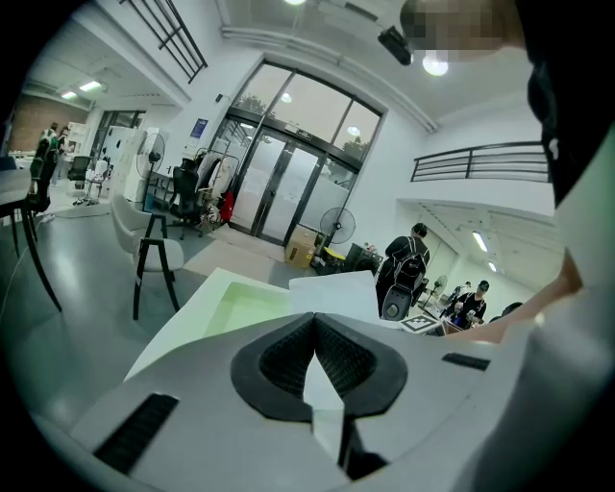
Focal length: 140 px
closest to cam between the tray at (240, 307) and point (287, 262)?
Going with the tray at (240, 307).
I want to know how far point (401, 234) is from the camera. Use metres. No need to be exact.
It's about 3.64 m away.
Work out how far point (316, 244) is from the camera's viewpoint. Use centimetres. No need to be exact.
I'd say 348 cm.
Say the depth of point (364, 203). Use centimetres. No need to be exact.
I'd say 326 cm.
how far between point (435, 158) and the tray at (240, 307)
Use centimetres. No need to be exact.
Around 452 cm.
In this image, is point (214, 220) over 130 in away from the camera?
No
